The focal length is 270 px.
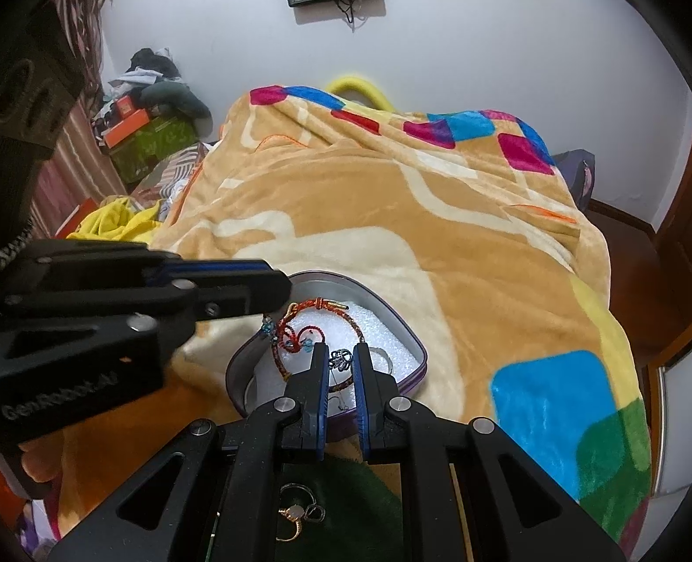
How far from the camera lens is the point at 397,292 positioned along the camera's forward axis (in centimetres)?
18.6

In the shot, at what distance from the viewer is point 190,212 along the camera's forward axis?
43.1 cm

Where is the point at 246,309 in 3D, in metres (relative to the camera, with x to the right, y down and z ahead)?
(-0.036, 0.010, 0.094)

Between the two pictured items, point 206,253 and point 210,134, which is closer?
point 206,253

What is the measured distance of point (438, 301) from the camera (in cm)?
17.7

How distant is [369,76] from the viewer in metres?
0.99

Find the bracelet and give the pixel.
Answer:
(294, 337)

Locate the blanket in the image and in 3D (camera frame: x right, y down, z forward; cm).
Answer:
(367,206), at (1.9, -6.5, 23.1)

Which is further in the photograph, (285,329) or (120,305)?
(285,329)

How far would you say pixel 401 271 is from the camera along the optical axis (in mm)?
199

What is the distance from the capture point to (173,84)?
39.03 inches

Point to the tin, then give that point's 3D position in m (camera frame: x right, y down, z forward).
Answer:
[406,333], at (0.031, 0.027, 0.136)

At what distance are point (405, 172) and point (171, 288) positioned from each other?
250 millimetres

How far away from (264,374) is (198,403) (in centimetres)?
5.7

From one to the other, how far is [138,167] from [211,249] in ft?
5.12

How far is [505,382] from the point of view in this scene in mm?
134

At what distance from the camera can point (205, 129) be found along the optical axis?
1375 mm

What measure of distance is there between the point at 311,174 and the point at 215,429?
250mm

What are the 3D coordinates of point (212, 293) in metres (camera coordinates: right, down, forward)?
(-0.045, 0.004, 0.083)

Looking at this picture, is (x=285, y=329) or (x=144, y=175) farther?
(x=144, y=175)
